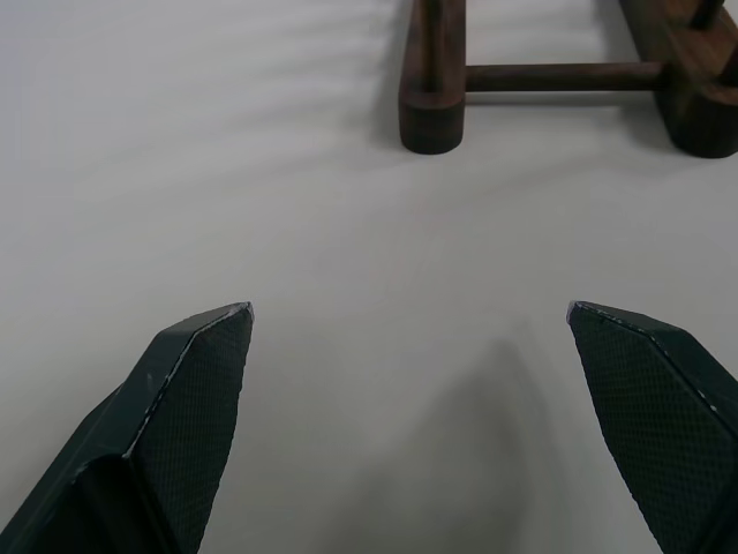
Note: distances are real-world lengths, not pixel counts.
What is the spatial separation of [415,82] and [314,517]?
13.5 centimetres

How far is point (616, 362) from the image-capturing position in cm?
8.3

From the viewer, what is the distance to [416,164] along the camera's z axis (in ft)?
0.50

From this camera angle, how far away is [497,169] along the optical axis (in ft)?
0.49

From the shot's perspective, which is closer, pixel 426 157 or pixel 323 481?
pixel 323 481

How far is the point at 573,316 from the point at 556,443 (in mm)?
28

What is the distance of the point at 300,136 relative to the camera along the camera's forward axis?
16.8 centimetres

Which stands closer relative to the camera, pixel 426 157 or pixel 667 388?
pixel 667 388

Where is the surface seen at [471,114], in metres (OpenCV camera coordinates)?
(0.038, -0.060, 0.166)

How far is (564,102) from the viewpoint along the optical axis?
167 millimetres

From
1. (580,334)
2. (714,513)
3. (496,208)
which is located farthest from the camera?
(496,208)

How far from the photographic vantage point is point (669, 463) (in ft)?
0.22

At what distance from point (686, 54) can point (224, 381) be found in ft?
0.59

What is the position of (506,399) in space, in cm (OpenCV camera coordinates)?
(3.2, 2.8, 10.6)

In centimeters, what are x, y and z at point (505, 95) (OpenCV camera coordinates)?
(5.2, -6.9, 17.1)

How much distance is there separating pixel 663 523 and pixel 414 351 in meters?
0.06

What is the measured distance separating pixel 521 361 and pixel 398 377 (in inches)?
1.18

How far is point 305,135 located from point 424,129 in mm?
45

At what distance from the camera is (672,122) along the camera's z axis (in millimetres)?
153

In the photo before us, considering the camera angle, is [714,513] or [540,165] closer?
[714,513]

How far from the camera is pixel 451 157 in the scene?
0.505 feet

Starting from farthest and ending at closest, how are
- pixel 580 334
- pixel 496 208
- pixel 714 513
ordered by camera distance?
1. pixel 496 208
2. pixel 580 334
3. pixel 714 513

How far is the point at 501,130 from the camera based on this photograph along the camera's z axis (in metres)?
0.16
